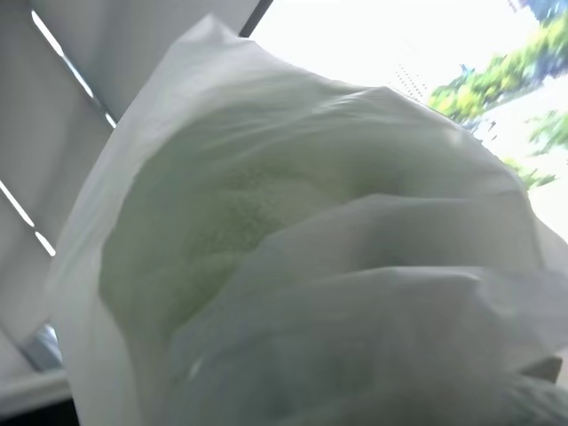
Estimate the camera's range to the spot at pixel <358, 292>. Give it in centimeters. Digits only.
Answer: 7.7
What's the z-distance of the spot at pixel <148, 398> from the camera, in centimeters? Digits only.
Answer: 8.7
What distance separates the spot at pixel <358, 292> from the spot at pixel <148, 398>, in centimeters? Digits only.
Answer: 5.9
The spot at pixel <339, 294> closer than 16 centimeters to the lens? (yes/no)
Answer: Yes
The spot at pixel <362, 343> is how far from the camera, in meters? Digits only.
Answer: 0.072
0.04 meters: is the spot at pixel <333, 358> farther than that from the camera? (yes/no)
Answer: Yes
